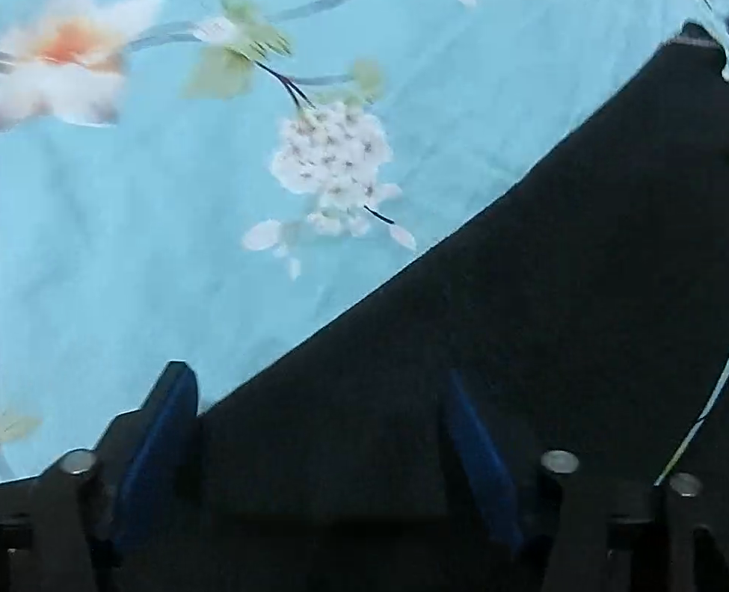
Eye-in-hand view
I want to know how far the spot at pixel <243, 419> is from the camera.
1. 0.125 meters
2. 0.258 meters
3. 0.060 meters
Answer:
1
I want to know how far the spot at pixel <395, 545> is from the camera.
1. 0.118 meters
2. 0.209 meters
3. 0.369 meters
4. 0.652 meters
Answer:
1
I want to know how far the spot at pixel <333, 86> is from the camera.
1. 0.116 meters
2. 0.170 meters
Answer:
2
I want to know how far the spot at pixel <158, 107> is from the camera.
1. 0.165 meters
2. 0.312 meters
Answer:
1
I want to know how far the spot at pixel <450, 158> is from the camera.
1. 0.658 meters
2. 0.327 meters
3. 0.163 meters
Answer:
3
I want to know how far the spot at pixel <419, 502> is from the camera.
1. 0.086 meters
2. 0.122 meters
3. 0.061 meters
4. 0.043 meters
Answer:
2
